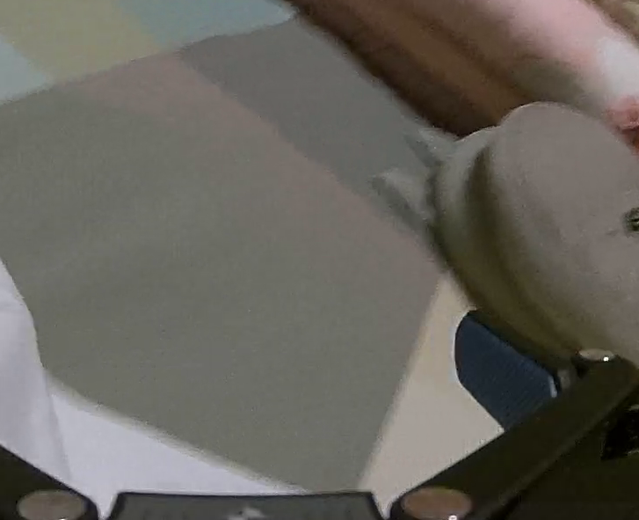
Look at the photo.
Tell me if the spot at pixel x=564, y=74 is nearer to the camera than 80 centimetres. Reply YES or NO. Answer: YES.
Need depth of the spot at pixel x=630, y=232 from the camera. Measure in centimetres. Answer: Depth: 44.1 centimetres.
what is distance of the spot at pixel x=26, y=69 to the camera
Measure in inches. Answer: 11.7 inches or so.
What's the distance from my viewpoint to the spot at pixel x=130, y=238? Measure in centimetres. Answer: 26.4 centimetres.
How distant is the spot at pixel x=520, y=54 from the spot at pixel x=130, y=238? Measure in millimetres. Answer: It's about 446 millimetres.
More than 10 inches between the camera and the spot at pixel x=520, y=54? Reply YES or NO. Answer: YES.
